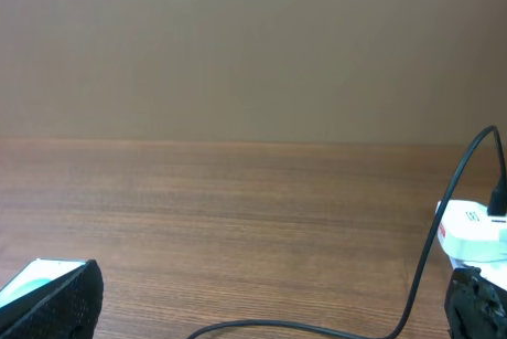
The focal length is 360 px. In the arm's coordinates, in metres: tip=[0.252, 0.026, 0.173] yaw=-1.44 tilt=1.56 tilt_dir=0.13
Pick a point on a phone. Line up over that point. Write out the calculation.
Phone: pixel (42, 269)
Spot straight below the gripper: below the image
Offset right in the image ≈ -0.246 m
Offset up in the image ≈ 0.205 m
Image right, in the arm's axes = (cos(yaw), sin(yaw)) = (cos(-1.44), sin(-1.44)) = (0.130, -0.991)
Image up, in the arm's axes = (-sin(yaw), cos(yaw)) = (0.991, 0.130)
Move = offset right * image right + offset up * image up = -0.246 * (0.130, -0.991) + 0.205 * (0.991, 0.130) = (0.171, 0.270) m
Goal = tip + move = (0.252, 0.026) + (0.171, 0.270) = (0.423, 0.296) m
Distance to move = sqrt(0.171^2 + 0.270^2) = 0.320 m
Already lined up (within 0.02 m)? 0.320 >= 0.02, so no
